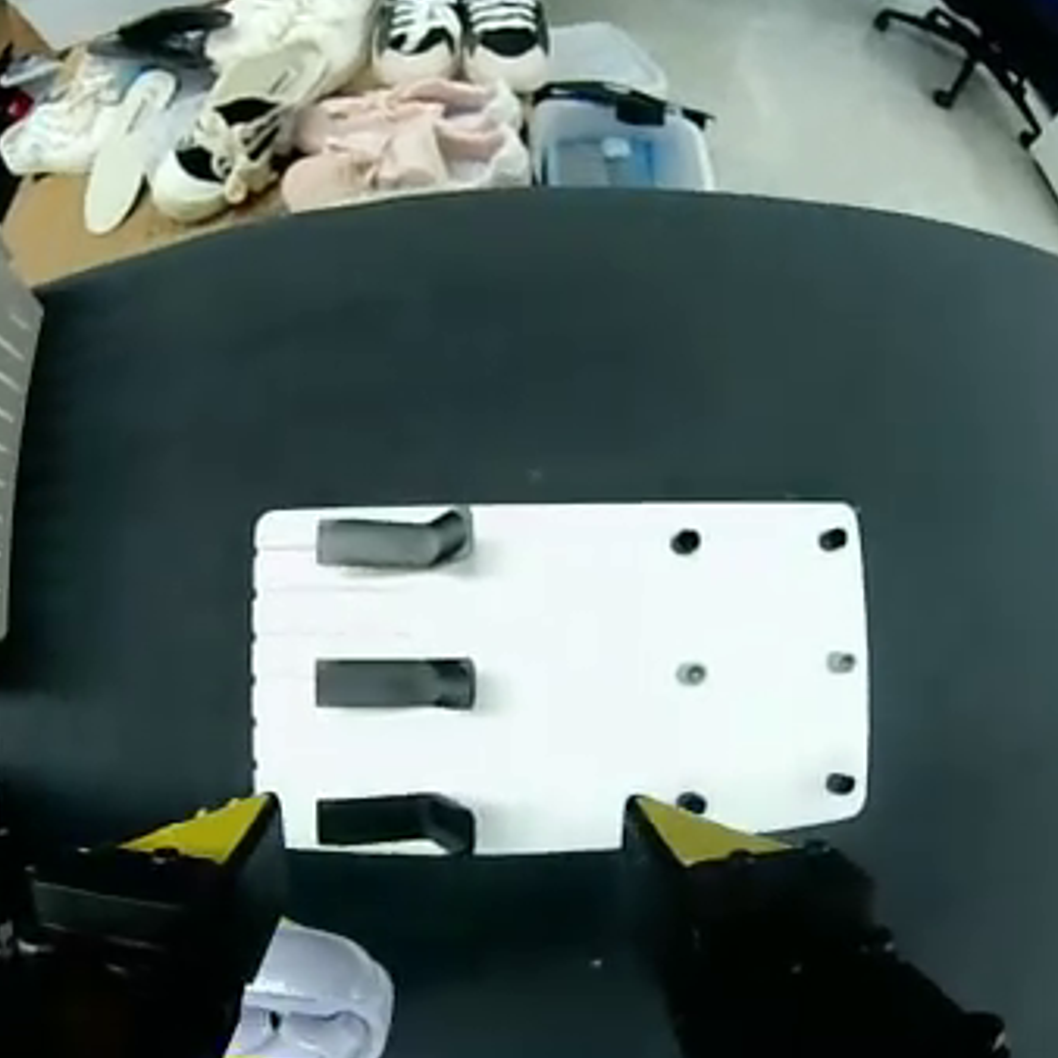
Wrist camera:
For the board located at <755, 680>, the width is 16.1cm.
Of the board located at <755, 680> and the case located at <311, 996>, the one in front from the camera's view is the case.
